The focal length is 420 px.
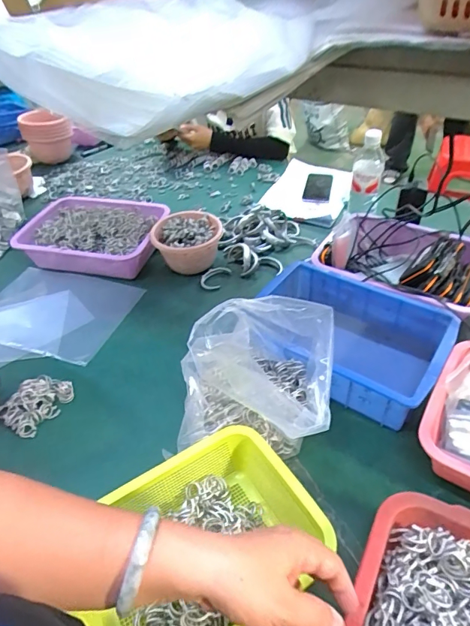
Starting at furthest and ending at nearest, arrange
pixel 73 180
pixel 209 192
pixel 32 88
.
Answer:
pixel 73 180
pixel 209 192
pixel 32 88

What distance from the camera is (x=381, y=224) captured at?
33.87 inches

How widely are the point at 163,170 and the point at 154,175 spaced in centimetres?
3.6

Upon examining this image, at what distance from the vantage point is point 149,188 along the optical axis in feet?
3.885

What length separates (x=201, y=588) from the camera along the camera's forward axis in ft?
0.892

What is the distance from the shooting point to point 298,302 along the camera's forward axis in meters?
0.509

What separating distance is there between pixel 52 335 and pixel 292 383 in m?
0.462

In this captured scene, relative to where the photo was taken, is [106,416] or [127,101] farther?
[106,416]

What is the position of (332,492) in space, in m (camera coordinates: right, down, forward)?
(0.125, 0.230, 0.540)

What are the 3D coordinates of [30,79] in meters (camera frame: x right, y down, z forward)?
(-0.177, -0.201, 0.363)

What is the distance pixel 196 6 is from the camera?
376 millimetres

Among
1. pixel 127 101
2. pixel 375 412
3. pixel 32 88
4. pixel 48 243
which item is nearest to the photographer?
pixel 127 101

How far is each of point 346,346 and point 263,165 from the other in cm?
74.2

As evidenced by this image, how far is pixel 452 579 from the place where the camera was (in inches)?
15.27

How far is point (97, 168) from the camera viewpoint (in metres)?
1.309

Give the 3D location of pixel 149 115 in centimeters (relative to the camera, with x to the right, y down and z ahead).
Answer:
(-7.2, -16.4, 35.0)

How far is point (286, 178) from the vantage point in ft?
3.844

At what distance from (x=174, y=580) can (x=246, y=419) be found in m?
0.289

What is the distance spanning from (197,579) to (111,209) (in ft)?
2.774

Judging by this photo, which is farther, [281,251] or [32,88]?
[281,251]

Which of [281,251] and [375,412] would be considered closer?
[375,412]

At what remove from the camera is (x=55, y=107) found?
0.372 metres

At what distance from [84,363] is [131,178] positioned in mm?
702
